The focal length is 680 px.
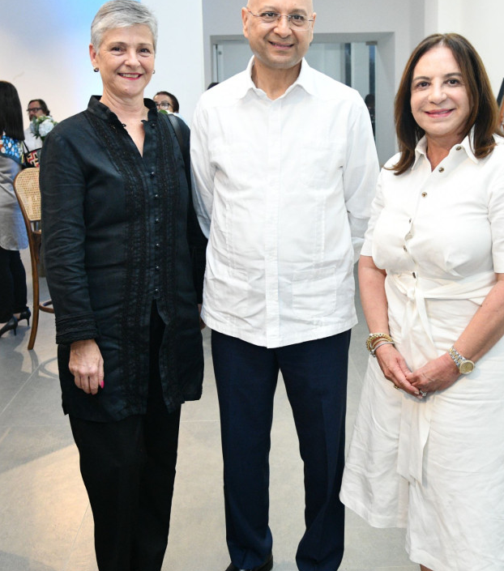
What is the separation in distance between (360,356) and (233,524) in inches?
86.9

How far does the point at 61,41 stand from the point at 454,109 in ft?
31.2

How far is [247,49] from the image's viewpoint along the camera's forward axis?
1085 cm

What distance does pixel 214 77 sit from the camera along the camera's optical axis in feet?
34.3

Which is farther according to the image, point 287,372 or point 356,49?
point 356,49

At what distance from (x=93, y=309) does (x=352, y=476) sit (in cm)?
79

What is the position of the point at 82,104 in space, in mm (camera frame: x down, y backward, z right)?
(-2737, -10188, -2569)

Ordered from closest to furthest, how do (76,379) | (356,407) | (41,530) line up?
(76,379) < (41,530) < (356,407)

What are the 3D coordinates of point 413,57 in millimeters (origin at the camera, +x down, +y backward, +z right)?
(-524, -1518, 371)

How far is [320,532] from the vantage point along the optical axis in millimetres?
1904

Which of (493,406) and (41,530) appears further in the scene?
(41,530)

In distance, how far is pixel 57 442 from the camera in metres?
3.09

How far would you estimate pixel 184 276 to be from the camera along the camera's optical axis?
5.90 feet

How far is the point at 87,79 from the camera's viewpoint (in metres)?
9.93

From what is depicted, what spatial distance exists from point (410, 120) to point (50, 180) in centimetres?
87

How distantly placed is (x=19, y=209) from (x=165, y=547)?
3.18 m

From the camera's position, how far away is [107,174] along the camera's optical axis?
161 centimetres

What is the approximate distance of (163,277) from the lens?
5.68 feet

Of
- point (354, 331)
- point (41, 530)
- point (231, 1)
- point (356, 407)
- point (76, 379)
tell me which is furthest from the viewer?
point (231, 1)

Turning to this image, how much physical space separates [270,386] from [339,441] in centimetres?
25

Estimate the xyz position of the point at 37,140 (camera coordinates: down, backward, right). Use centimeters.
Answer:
(-173, -805, -255)

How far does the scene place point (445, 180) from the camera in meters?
1.48

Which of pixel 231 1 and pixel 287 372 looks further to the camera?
pixel 231 1
